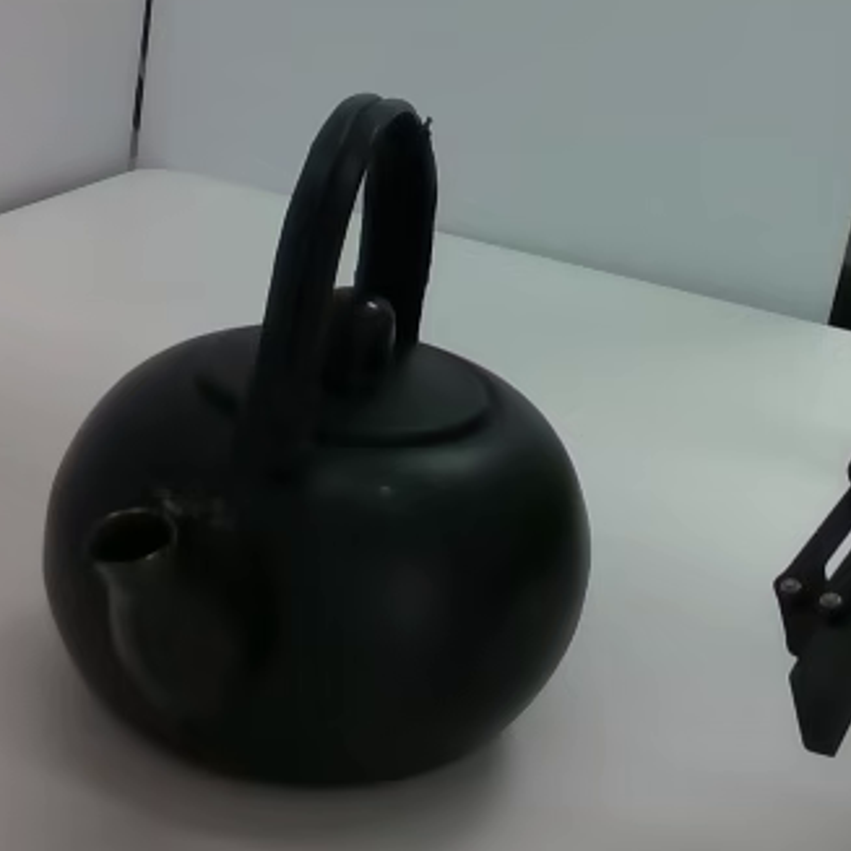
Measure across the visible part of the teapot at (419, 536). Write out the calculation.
Real size ≈ 12.1 cm
Edge pixels: (180, 344), (563, 652)
Apparent size = √((563 − 180)² + (652 − 344)²) = 491 px
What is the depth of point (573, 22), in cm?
83.2
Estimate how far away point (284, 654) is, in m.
0.338
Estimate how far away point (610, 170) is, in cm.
84.6
